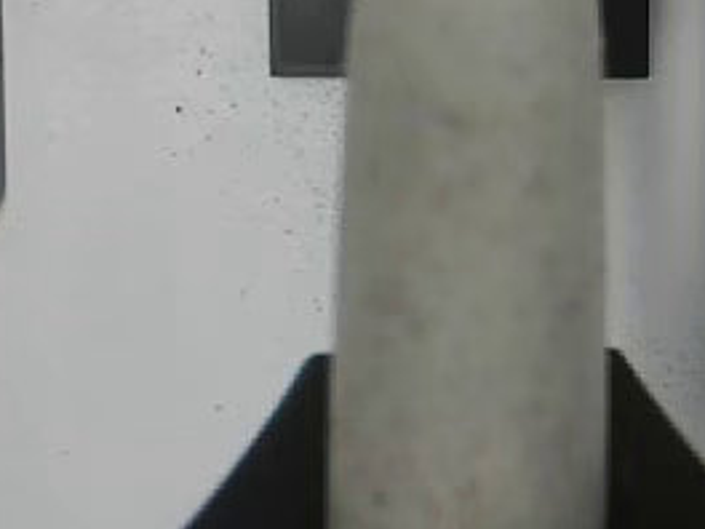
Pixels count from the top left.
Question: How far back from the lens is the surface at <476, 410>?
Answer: Approx. 8.8 cm.

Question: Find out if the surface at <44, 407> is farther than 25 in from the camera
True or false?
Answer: False.

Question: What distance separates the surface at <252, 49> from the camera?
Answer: Approx. 27.4 cm.

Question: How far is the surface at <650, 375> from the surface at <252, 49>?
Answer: Approx. 10.9 cm.

